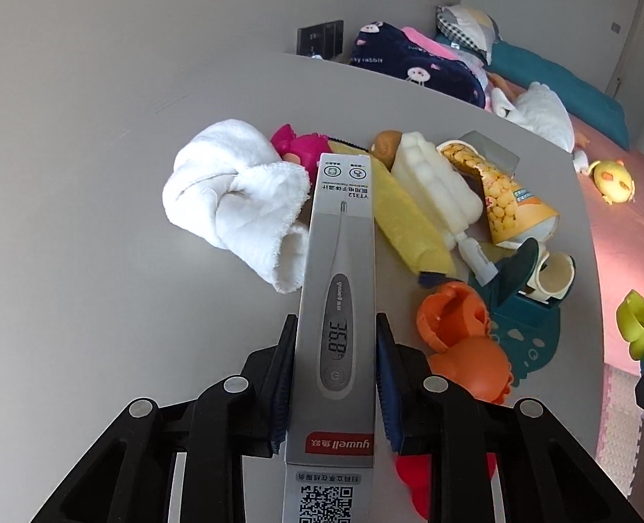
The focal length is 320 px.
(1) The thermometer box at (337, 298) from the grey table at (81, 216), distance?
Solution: Just about 0.23 m.
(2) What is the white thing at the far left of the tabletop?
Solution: A rolled-up white towel
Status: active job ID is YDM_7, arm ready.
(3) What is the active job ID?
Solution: The active job ID is YDM_7.
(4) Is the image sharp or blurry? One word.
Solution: Sharp
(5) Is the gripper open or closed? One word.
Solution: Open
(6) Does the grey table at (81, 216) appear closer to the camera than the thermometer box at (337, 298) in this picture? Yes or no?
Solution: No.
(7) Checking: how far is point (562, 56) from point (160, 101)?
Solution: roughly 3.11 m
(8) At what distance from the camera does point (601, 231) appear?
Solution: 0.66 m, roughly.
